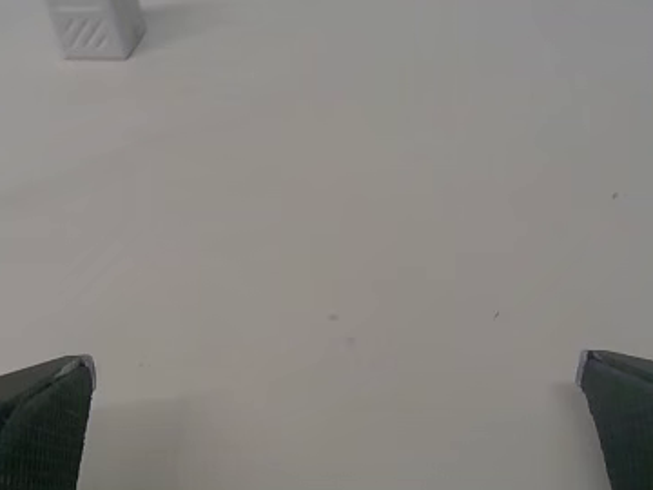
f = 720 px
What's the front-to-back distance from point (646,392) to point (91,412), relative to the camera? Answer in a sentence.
The depth gap between point (646,392) and the farther point (91,412) is 0.025 m.

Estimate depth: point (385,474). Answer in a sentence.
In this image, the depth of point (385,474) is roughly 0.101 m.

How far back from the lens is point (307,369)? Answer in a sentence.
The estimated depth of point (307,369) from the camera is 0.112 m.

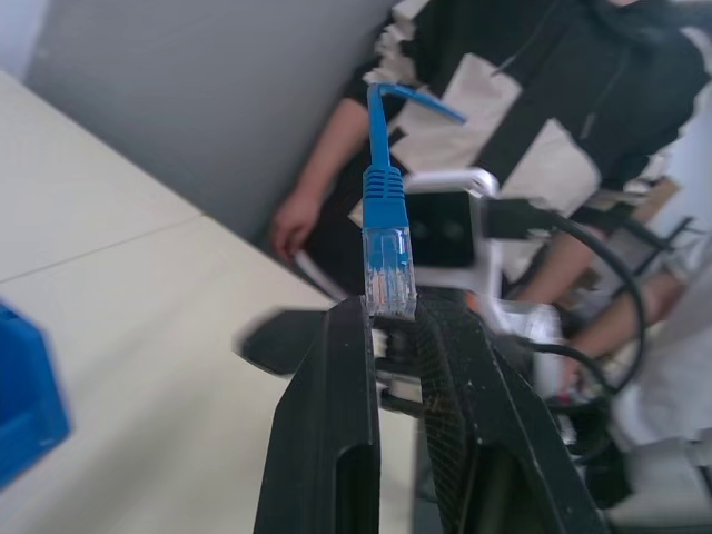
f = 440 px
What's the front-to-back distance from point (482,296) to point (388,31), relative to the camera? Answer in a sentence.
The depth gap between point (482,296) and the farther point (388,31) is 0.550 m.

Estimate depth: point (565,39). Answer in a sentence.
In this image, the depth of point (565,39) is roughly 0.650 m.

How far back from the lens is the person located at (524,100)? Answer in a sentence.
The estimated depth of the person located at (524,100) from the camera is 0.681 m.

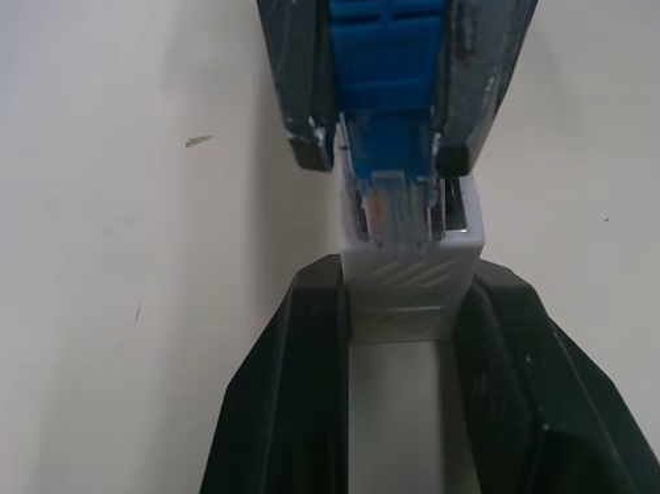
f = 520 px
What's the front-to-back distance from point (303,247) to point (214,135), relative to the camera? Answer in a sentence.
The depth gap between point (303,247) and the farther point (214,135) is 0.021 m.

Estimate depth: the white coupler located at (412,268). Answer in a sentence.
In this image, the depth of the white coupler located at (412,268) is roughly 0.074 m.

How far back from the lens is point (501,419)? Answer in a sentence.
The estimated depth of point (501,419) from the camera is 0.066 m.

